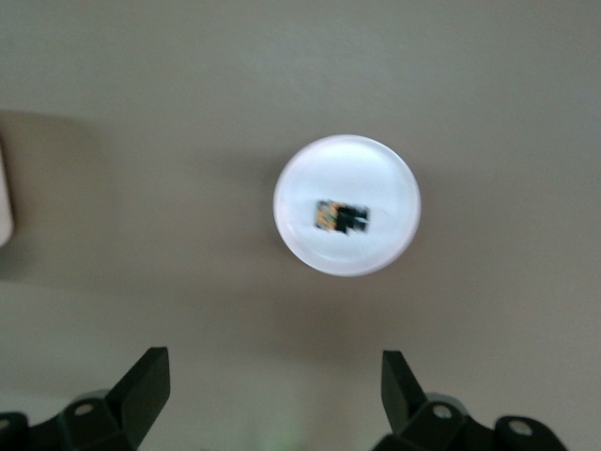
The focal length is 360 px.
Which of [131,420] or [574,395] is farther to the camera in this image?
[574,395]

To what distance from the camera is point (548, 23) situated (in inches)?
15.81

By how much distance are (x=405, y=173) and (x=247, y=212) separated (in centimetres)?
21.3

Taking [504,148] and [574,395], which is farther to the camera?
[574,395]

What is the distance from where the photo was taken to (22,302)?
1.863 feet

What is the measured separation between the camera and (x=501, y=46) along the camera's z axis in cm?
41.1

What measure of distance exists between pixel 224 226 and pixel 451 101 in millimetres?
331

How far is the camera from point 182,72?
44.7cm

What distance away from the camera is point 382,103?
1.446 feet

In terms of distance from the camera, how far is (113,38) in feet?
1.45

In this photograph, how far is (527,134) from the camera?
0.44 metres

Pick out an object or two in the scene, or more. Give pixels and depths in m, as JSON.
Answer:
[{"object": "plate", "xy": [386, 178], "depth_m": 0.463}]

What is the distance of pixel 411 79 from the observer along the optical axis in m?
0.43

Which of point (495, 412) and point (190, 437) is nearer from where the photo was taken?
point (495, 412)

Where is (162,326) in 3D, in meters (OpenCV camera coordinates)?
(-0.217, 0.155, 0.563)

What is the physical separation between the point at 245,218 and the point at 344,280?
6.43 inches

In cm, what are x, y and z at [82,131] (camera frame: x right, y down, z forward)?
(-29.3, -12.7, 47.8)

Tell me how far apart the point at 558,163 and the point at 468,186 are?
0.11 metres
